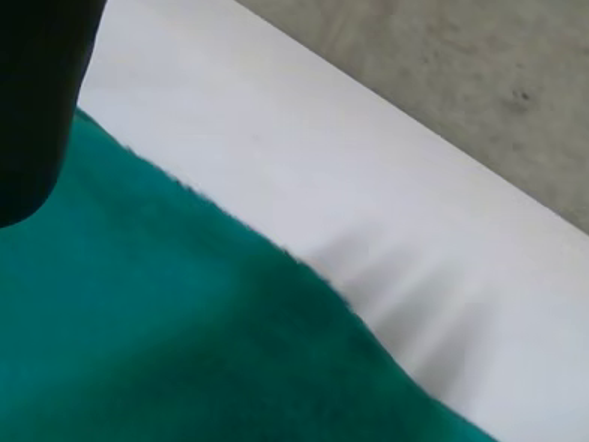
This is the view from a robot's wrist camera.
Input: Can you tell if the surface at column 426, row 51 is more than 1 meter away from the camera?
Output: No
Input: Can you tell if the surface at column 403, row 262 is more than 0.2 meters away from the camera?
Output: Yes
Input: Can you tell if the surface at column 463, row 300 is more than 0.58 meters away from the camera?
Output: No
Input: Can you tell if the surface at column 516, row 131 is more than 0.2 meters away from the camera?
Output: Yes
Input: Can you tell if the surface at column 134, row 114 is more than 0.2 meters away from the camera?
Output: Yes
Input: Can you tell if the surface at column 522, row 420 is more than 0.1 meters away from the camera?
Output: Yes
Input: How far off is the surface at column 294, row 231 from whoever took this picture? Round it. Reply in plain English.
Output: The surface at column 294, row 231 sits 0.32 meters from the camera.
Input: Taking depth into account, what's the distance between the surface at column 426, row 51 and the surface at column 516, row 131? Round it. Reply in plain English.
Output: Measured point to point, the surface at column 426, row 51 and the surface at column 516, row 131 are 0.12 meters apart.
